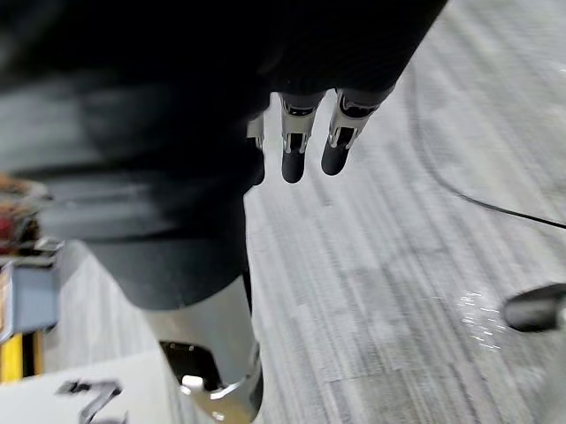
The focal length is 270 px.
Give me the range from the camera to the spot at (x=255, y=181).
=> Maybe 65 millimetres.
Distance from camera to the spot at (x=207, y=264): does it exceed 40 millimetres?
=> yes
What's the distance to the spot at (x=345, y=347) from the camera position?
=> It's about 627 millimetres away.
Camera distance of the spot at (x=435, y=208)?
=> Around 563 millimetres.
